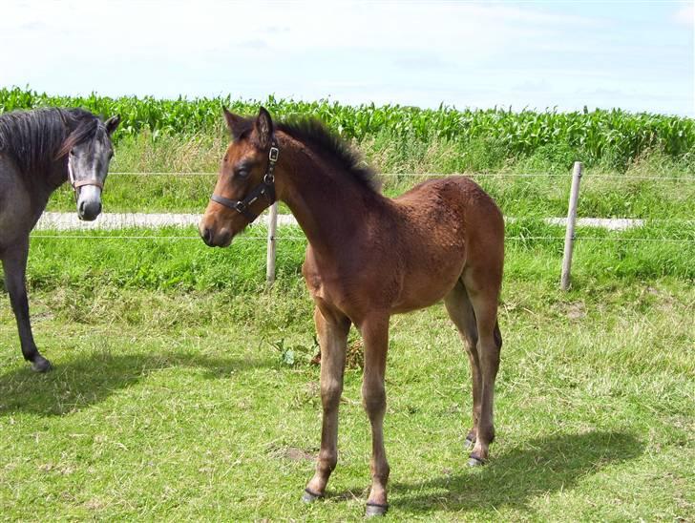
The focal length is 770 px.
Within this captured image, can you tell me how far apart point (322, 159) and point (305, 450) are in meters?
2.27

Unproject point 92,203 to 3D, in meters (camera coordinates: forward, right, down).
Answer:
(6.39, -2.13, -0.48)

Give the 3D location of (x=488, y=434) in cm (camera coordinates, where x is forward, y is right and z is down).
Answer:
(557, 102, 126)

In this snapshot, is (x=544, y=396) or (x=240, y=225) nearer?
(x=240, y=225)

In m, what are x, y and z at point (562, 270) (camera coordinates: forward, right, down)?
(9.91, 2.78, 0.12)

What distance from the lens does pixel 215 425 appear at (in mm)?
6125

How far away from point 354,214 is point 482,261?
1249 millimetres

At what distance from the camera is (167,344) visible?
816cm

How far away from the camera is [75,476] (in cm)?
520

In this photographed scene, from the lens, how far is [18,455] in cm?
551

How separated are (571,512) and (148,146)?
1158 centimetres

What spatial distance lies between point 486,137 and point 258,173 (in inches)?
501

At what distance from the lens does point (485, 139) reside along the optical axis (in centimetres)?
1620

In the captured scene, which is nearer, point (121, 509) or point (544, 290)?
point (121, 509)

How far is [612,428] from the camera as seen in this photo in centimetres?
608

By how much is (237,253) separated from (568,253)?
4.27 m

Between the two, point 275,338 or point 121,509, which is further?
point 275,338

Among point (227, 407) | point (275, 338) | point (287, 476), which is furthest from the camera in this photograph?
point (275, 338)

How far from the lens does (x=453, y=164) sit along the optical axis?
15141mm

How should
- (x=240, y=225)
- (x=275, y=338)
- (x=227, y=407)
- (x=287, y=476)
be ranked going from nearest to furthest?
(x=240, y=225) → (x=287, y=476) → (x=227, y=407) → (x=275, y=338)

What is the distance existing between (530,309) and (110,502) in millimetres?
5931

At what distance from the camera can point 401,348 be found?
799cm

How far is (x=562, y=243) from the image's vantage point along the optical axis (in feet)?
35.2
